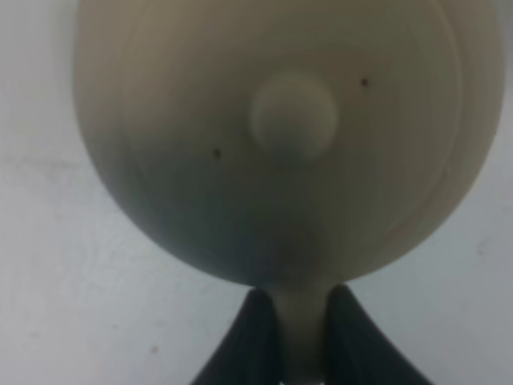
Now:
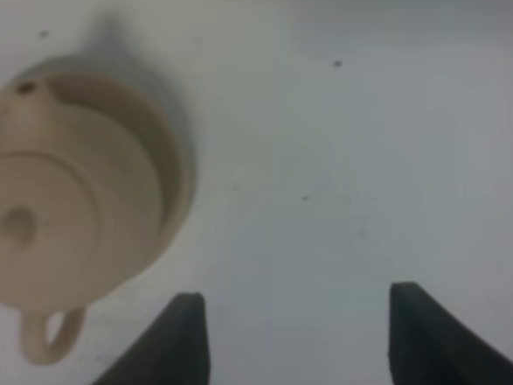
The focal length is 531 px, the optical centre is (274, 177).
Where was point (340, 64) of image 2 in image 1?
out of view
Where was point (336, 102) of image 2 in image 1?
out of view
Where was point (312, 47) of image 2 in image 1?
out of view
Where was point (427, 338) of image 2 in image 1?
on the gripper
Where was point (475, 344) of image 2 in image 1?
on the gripper
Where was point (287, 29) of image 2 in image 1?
out of view
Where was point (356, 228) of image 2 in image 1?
out of view
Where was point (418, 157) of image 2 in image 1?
out of view
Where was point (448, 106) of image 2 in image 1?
out of view
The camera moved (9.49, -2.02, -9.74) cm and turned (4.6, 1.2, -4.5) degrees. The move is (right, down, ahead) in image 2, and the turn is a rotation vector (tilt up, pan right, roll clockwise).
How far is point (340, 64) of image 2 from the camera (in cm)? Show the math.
In image 1: out of view, so can't triangulate
Depth by eye ≈ 25.9 cm
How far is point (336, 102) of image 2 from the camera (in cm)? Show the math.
In image 1: out of view, so can't triangulate
Depth by eye ≈ 26.3 cm
